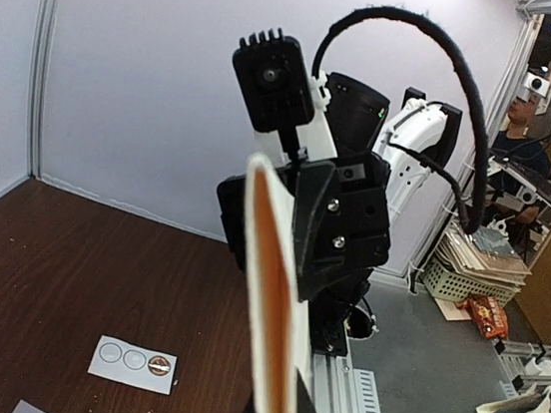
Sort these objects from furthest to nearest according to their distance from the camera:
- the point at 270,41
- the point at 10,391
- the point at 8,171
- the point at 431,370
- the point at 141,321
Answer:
the point at 8,171
the point at 431,370
the point at 141,321
the point at 10,391
the point at 270,41

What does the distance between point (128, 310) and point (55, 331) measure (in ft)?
0.407

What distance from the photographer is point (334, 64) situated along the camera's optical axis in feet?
2.014

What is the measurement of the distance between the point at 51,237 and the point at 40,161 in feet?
1.020

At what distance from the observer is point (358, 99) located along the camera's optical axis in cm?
24.7

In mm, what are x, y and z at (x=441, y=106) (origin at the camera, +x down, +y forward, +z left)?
(-146, 437, -243)

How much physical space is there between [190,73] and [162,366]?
1.773ft

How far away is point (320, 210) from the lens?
6.26 inches

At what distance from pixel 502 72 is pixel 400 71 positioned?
24.7cm

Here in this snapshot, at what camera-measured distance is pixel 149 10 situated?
0.577m

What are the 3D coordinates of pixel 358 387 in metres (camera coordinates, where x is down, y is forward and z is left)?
(0.291, 0.477, -0.134)

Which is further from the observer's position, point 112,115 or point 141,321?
point 112,115

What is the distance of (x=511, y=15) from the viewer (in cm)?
52.1

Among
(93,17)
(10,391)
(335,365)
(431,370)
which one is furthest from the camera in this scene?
(93,17)

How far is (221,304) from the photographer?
0.565 m

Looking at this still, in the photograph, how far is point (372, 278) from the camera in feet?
2.514

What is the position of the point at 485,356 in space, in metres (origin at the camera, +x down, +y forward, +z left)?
(0.342, 0.611, -0.477)

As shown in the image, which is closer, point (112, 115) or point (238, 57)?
point (238, 57)

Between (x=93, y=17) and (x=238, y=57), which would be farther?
(x=93, y=17)

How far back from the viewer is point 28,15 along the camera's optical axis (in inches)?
20.32

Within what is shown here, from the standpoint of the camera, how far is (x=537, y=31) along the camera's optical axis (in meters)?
0.508

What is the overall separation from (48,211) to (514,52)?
106.6 centimetres

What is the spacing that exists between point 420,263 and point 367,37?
0.548 metres
